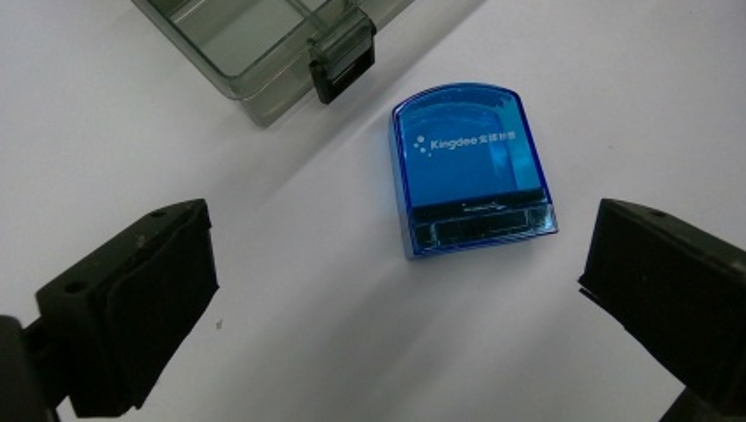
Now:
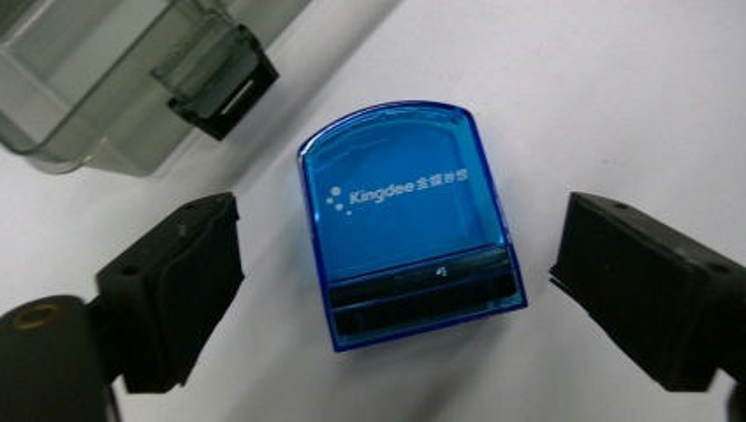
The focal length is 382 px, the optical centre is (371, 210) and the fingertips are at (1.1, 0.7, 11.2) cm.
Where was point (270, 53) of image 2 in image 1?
[374, 43]
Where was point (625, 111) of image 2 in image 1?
[625, 112]
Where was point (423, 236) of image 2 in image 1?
[482, 176]
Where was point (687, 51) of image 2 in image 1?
[670, 75]
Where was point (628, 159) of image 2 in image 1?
[628, 146]
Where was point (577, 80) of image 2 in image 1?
[590, 87]
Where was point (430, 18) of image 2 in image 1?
[483, 34]
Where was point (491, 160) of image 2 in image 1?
[532, 129]
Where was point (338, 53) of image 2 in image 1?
[415, 53]
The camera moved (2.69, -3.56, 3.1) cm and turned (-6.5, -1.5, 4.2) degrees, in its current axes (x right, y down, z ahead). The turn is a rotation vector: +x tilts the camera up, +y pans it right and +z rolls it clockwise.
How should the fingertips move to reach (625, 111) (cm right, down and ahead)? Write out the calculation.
In image 1: (625, 112)
Lens distortion: small
Corrected for the turn = (625, 112) rotated by (6.5, 1.5, -4.2) degrees = (640, 42)
Parallax in y = 42 − 111 = -69 px
Pixels from centre = 42 − 210 = -168 px
Depth = (focal length × move down − pixels from centre × move ahead) ÷ parallax = (382 × (-3.56) − (-168) × 3.1) ÷ (-69) = (-1359.92 − (-520.8)) ÷ (-69) = -839.12 ÷ (-69) = 12.2 cm
Right of the camera = (x − centre x) × depth ÷ focal length = (625 − 371) × 12.2 ÷ 382 = 8.1 cm
Down from the camera = (y − centre y) × depth ÷ focal length = (111 − 210) × 12.2 ÷ 382 = -3.2 cm
Offset = (right, down, depth) − fingertips = (8.1, -3.2, 12.2) − (1.1, 0.7, 11.2) = (7.0, -3.9, 1.0) cm
Would the fingertips close on that exact spot? no
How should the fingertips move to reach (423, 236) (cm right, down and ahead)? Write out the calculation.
In image 1: (482, 176)
Lens distortion: small
Corrected for the turn = (482, 176) rotated by (6.5, 1.5, -4.2) degrees = (491, 123)
Parallax in y = 123 − 236 = -113 px
Pixels from centre = 123 − 210 = -87 px
Depth = (focal length × move down − pixels from centre × move ahead) ÷ parallax = (382 × (-3.56) − (-87) × 3.1) ÷ (-113) = (-1359.92 − (-269.7)) ÷ (-113) = -1090.22 ÷ (-113) = 9.6 cm
Right of the camera = (x − centre x) × depth ÷ focal length = (423 − 371) × 9.6 ÷ 382 = 1.3 cm
Down from the camera = (y − centre y) × depth ÷ focal length = (236 − 210) × 9.6 ÷ 382 = 0.7 cm
Offset = (right, down, depth) − fingertips = (1.3, 0.7, 9.6) − (1.1, 0.7, 11.2) = (0.2, 0.0, -1.6) cm
Would the fingertips close on that exact spot? yes
